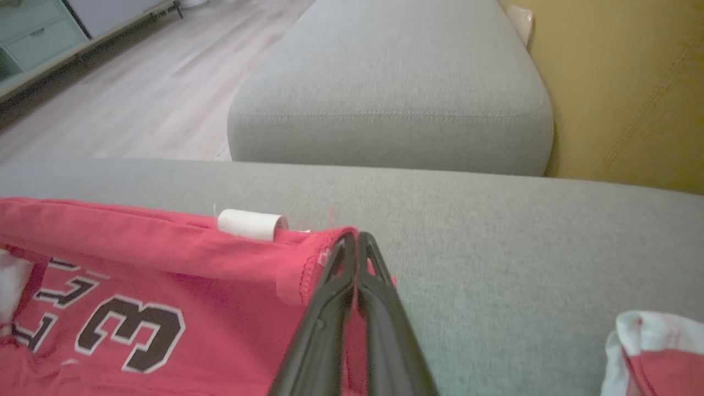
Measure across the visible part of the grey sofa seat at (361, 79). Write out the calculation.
Actual size ≈ 49.6 cm
Opposite edges: (251, 74), (544, 89)
Size in pixels = √((544 − 251)² + (89 − 74)²) = 293 px
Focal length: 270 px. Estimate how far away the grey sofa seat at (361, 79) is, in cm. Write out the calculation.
Depth = focal length × actual size / size in pixels = 270 × 49.6 / 293 = 45.7 cm
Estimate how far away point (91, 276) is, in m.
0.204
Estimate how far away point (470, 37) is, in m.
0.494
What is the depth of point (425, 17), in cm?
56.1
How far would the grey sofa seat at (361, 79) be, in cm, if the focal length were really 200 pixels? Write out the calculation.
Depth = focal length × actual size / size in pixels = 200 × 49.6 / 293 = 33.9 cm
